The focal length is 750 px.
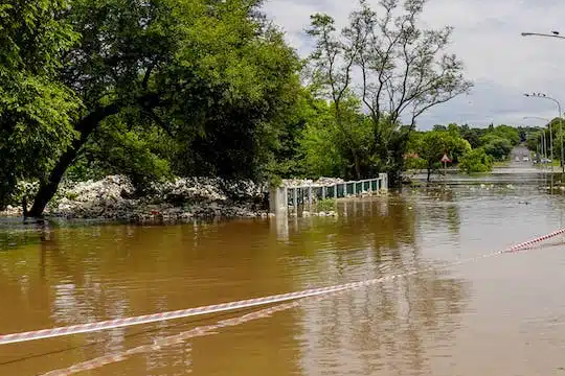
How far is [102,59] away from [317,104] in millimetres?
33049

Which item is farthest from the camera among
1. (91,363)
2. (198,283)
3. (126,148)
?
(126,148)

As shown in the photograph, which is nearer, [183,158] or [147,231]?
[147,231]

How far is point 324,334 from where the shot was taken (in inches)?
325

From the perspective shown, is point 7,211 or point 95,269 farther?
point 7,211

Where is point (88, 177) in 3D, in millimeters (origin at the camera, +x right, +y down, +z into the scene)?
(-9719, -542, 39403)

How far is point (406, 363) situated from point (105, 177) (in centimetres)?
2987

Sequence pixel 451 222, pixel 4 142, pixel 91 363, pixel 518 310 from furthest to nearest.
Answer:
pixel 451 222
pixel 4 142
pixel 518 310
pixel 91 363

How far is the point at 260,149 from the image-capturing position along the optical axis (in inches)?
1222

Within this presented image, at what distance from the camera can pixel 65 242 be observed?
781 inches

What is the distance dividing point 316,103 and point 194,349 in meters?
49.6

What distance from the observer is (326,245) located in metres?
17.3

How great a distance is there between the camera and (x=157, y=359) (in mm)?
7485

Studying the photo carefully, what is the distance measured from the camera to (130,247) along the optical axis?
60.6 ft

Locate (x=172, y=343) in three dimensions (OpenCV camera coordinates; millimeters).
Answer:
(-1160, 1658, 8172)

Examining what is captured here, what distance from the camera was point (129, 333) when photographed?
8.73 metres

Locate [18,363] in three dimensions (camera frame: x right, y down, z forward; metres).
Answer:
(-2.53, 1.71, 7.56)

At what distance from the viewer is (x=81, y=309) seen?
10.4 metres

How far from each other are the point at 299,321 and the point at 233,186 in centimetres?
2324

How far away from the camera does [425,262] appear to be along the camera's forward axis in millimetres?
13777

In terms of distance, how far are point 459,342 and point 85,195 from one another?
90.5 ft

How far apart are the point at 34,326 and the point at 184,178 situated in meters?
23.7

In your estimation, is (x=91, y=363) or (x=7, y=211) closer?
(x=91, y=363)
